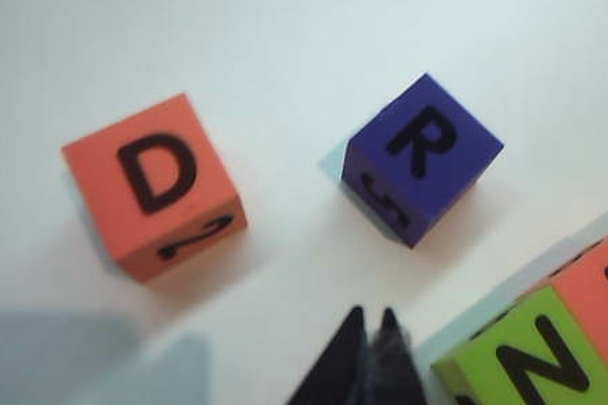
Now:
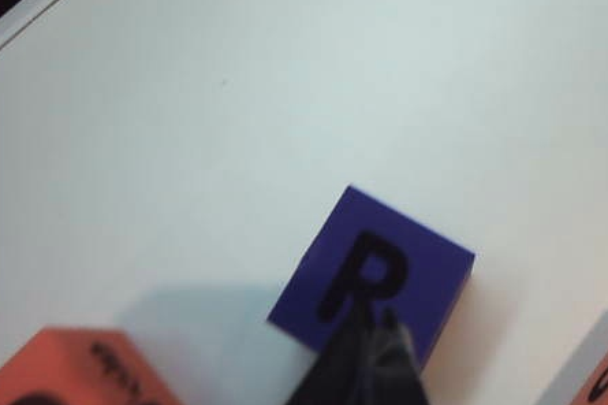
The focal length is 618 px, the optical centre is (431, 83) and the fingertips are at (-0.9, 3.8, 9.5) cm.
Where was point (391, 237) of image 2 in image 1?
[448, 116]
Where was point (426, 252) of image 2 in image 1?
[471, 134]
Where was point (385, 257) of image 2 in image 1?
[442, 128]
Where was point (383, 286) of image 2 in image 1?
[436, 144]
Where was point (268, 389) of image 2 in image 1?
[305, 214]
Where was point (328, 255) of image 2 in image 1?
[400, 114]
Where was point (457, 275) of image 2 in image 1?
[487, 156]
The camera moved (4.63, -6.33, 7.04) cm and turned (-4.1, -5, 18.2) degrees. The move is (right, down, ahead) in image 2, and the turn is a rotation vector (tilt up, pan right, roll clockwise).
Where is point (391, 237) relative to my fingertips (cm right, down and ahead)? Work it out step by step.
Same point in image 1: (448, 116)
Lens distortion: small
Corrected for the turn = (448, 116) rotated by (4.1, 5, -18.2) degrees = (504, 57)
Parallax in y = 57 − 237 = -180 px
Pixels from centre = 57 − 83 = -26 px
Depth = (focal length × move down − pixels from centre × move ahead) ÷ parallax = (618 × (-6.33) − (-26) × 7.04) ÷ (-180) = (-3911.94 − (-183.04)) ÷ (-180) = -3728.9 ÷ (-180) = 20.7 cm
Right of the camera = (x − centre x) × depth ÷ focal length = (391 − 431) × 20.7 ÷ 618 = -1.3 cm
Down from the camera = (y − centre y) × depth ÷ focal length = (237 − 83) × 20.7 ÷ 618 = 5.2 cm
Offset = (right, down, depth) − fingertips = (-1.3, 5.2, 20.7) − (-0.9, 3.8, 9.5) = (-0.4, 1.4, 11.2) cm
Between the fingers? no
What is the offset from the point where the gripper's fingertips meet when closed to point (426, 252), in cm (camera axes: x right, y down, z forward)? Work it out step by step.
Same point in image 1: (471, 134)
Lens distortion: small
Corrected for the turn = (471, 134) rotated by (4.1, 5, -18.2) degrees = (532, 67)
Parallax in y = 67 − 252 = -185 px
Pixels from centre = 67 − 83 = -16 px
Depth = (focal length × move down − pixels from centre × move ahead) ÷ parallax = (618 × (-6.33) − (-16) × 7.04) ÷ (-185) = (-3911.94 − (-112.64)) ÷ (-185) = -3799.3 ÷ (-185) = 20.5 cm
Right of the camera = (x − centre x) × depth ÷ focal length = (426 − 431) × 20.5 ÷ 618 = -0.2 cm
Down from the camera = (y − centre y) × depth ÷ focal length = (252 − 83) × 20.5 ÷ 618 = 5.6 cm
Offset = (right, down, depth) − fingertips = (-0.2, 5.6, 20.5) − (-0.9, 3.8, 9.5) = (0.7, 1.8, 11.0) cm
Between the fingers? no
